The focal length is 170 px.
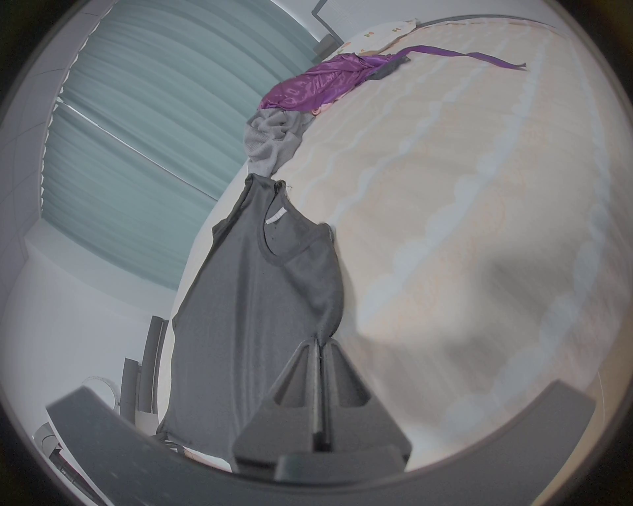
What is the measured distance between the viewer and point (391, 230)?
107 millimetres

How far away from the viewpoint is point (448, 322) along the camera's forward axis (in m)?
0.07

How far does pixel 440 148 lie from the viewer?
0.10 metres

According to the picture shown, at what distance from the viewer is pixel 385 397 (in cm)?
6.7

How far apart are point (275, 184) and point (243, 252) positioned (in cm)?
12.4

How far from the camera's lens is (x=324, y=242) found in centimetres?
13.9

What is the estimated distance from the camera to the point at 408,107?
14.6 cm

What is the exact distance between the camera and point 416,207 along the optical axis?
100 millimetres

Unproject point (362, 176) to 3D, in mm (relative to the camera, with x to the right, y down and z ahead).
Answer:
(43, -71, 149)

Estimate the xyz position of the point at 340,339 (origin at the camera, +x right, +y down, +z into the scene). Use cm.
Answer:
(1.5, 5.4, 10.0)

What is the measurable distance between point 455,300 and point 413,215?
0.06 metres

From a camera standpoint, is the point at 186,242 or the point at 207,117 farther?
the point at 186,242

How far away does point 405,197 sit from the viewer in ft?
0.36

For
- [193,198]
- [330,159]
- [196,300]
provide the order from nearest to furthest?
[330,159] → [196,300] → [193,198]

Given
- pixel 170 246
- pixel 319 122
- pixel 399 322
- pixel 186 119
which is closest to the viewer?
pixel 399 322

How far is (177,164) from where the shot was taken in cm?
118.8

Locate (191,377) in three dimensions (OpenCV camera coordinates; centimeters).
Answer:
(-22.4, 22.3, 22.1)

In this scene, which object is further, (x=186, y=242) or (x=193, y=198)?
(x=186, y=242)

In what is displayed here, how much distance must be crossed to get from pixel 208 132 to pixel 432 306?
1.78 metres

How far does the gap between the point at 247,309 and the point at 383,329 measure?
6.01 inches

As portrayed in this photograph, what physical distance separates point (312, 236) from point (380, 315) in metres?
0.09

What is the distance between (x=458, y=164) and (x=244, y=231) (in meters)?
0.31
